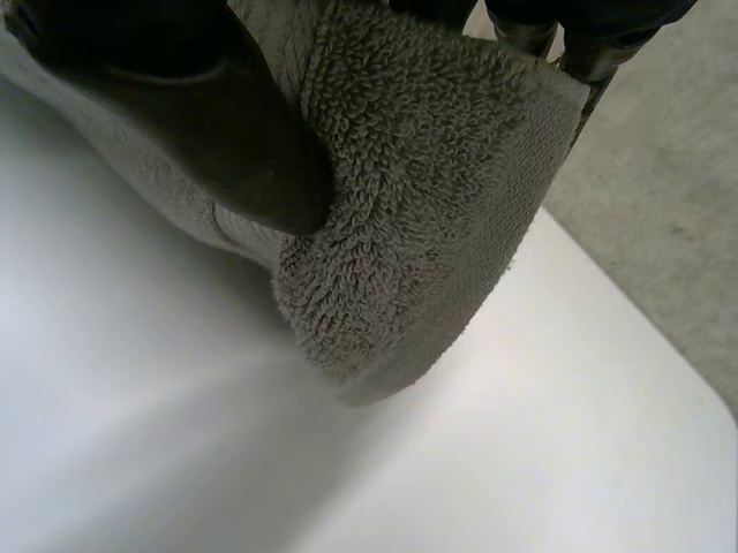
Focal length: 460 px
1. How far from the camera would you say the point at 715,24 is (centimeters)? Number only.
51.9
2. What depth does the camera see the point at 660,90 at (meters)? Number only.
0.566
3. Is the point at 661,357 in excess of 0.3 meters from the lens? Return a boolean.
true
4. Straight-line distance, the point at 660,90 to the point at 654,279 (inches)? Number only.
9.7
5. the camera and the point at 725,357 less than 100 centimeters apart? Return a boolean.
true
